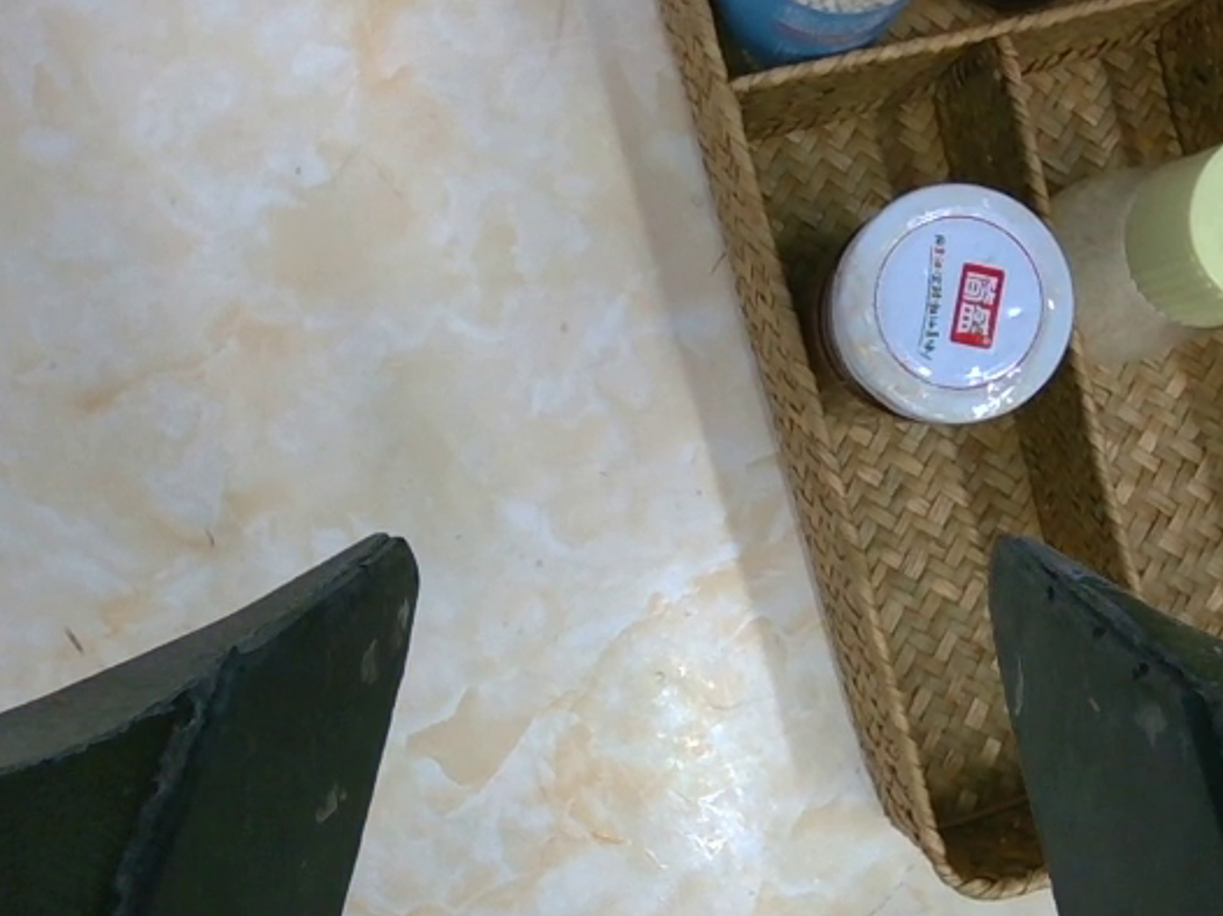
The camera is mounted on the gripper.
The real width of the white-lidded jar at pixel (945,303) is roughly 6.2 cm.
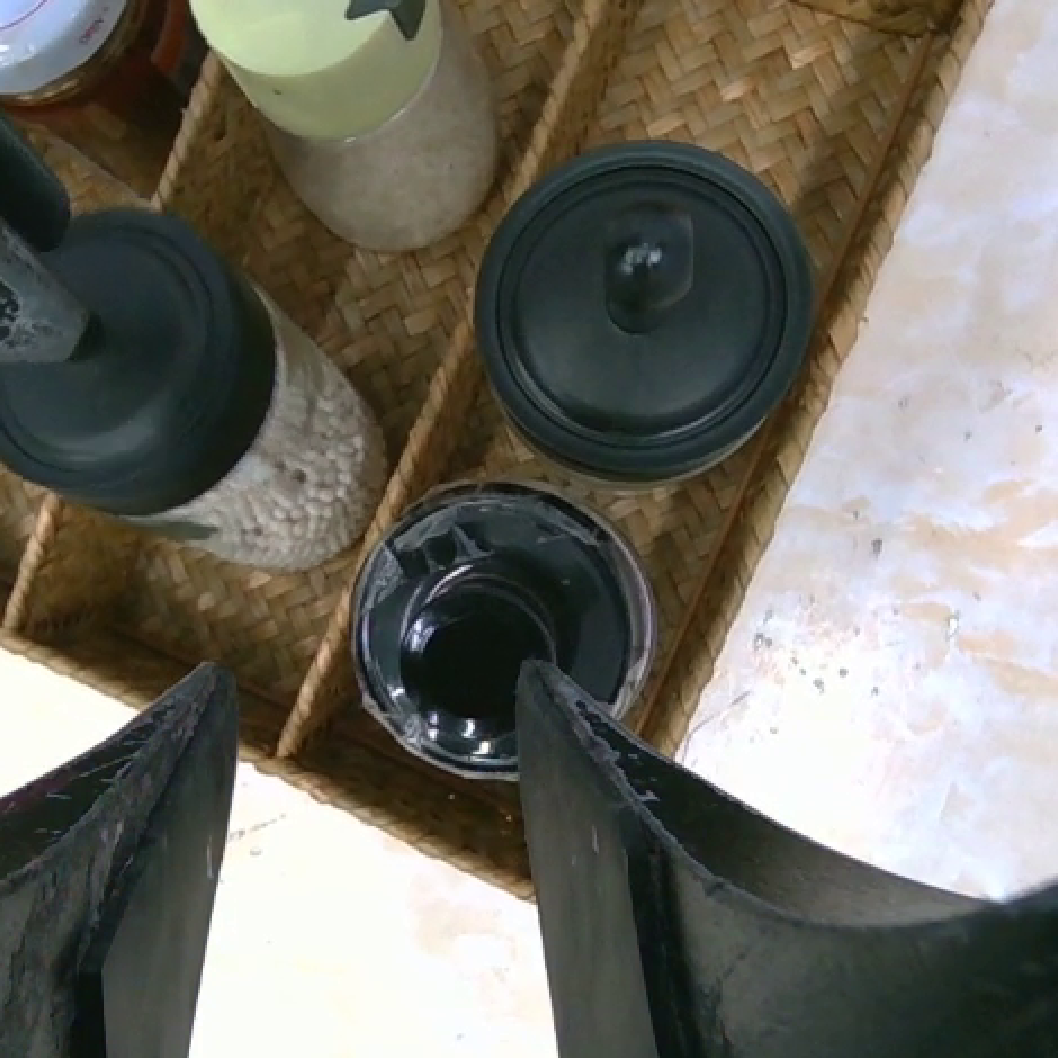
The real width of the black-lidded jar at pixel (642,298) is roughly 6.1 cm.
